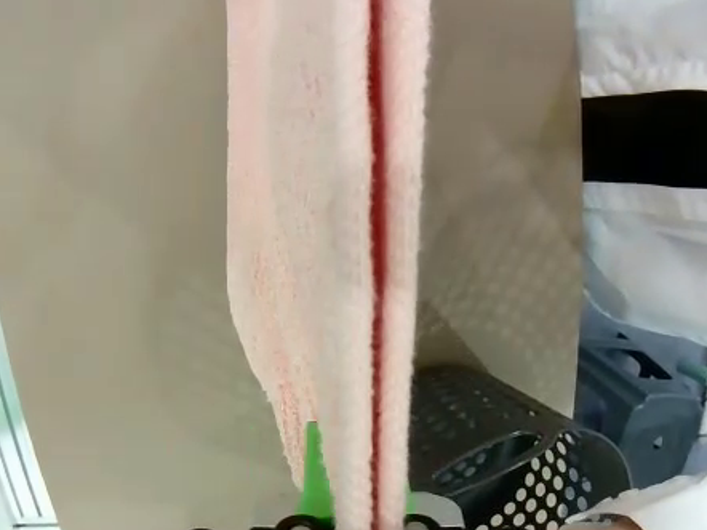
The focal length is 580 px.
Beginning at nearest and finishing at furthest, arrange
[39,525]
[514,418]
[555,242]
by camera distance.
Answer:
1. [514,418]
2. [555,242]
3. [39,525]

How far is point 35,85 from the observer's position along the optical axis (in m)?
0.459

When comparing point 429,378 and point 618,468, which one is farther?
point 429,378

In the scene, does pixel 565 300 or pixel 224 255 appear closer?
pixel 224 255

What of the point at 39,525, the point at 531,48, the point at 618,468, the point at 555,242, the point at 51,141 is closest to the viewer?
the point at 618,468

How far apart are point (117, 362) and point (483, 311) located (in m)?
0.368

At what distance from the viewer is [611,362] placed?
141.7 cm

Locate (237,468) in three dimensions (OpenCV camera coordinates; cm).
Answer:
(-11.9, 20.9, 56.3)

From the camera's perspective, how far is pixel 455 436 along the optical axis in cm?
39.4

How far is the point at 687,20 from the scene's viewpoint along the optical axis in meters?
0.393

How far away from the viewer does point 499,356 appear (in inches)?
23.34

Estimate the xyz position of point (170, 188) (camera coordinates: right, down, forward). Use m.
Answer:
(-0.164, -0.071, 0.500)

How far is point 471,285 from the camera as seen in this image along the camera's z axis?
1.875 feet

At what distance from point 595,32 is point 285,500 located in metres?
0.577

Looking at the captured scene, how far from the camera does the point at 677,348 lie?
1692mm

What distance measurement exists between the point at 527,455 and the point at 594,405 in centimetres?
113.5

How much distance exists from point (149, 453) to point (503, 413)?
355mm

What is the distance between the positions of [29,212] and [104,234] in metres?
0.079

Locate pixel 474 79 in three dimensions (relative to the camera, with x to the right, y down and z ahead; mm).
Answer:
(116, -180, 532)

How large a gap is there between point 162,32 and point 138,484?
1.467ft

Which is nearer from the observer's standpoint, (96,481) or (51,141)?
(51,141)

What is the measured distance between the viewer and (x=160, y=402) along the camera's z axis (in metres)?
0.535

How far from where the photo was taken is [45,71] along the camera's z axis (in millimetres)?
458
